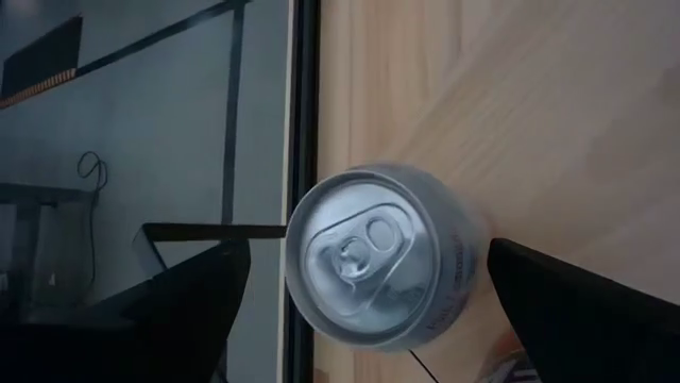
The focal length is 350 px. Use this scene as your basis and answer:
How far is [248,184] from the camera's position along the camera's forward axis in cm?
146.3

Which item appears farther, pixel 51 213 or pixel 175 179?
pixel 51 213

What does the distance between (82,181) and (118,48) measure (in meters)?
0.882

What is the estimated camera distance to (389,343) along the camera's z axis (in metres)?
0.092

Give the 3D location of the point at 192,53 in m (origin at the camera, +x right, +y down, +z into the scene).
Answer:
(-0.771, -0.726, 1.757)

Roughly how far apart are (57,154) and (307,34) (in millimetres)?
2896

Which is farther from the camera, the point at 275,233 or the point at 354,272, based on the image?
the point at 275,233

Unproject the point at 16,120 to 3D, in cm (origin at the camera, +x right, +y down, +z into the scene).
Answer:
(-273.9, -62.2, 286.0)

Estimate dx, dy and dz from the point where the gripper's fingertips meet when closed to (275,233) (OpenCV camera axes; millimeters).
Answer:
(-55, 7, 122)

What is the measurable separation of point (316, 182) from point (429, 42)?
14.2cm

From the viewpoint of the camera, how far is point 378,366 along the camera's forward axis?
26.1 centimetres

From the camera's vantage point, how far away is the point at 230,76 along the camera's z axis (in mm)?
1591

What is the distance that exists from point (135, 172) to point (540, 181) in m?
2.139

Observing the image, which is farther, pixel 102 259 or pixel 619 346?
pixel 102 259

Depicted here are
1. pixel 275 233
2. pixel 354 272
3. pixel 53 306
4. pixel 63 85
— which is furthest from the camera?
pixel 63 85

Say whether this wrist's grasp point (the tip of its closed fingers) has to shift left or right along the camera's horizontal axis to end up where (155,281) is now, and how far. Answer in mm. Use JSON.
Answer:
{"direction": "left", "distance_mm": 49}

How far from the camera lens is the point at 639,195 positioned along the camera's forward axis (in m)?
0.160

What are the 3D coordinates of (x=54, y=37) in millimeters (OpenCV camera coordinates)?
(-2251, -1227, 2661)

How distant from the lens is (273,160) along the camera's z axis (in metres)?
1.402

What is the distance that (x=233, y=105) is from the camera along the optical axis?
1.546 metres

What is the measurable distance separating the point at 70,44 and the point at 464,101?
327.4 cm

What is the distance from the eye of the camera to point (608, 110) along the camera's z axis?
16.9 cm

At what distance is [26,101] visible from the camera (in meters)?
2.832

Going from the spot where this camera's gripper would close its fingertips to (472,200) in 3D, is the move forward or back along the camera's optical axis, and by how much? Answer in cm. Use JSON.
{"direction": "forward", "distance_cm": 8.8}

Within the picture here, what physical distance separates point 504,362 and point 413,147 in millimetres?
131

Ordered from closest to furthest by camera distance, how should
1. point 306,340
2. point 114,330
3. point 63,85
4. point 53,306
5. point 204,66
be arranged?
point 114,330, point 306,340, point 204,66, point 53,306, point 63,85

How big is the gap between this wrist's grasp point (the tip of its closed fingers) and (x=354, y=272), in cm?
1.7
